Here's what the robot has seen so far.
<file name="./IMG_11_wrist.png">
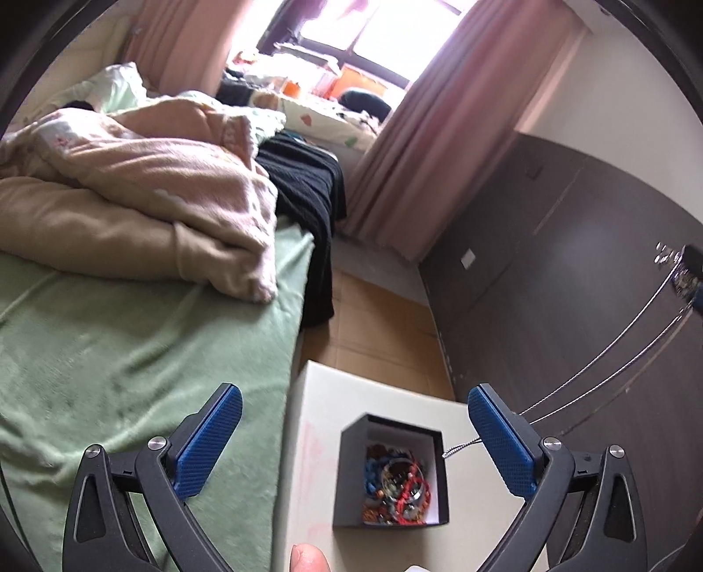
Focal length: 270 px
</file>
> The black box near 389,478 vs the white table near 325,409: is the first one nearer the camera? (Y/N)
Y
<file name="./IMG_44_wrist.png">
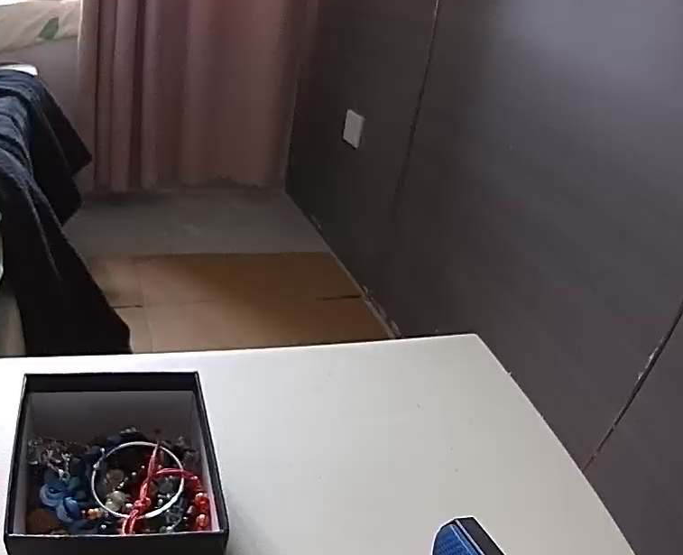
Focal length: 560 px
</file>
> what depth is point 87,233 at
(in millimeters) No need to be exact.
About 1392 millimetres from the camera.
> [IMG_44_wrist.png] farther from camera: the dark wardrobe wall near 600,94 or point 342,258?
I'd go with point 342,258.
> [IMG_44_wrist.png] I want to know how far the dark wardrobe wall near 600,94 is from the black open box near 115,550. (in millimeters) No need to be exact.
Around 827 millimetres.
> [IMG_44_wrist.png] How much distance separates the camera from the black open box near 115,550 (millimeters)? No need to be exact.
It's roughly 202 millimetres from the lens.
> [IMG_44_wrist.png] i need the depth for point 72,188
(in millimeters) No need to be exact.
Roughly 1116 millimetres from the viewpoint.
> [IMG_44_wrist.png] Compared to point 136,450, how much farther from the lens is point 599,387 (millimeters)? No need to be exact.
Approximately 475 millimetres.
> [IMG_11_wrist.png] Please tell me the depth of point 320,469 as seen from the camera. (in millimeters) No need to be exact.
237 millimetres, roughly.
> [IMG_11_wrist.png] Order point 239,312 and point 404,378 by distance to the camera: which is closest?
Point 239,312 is closer.
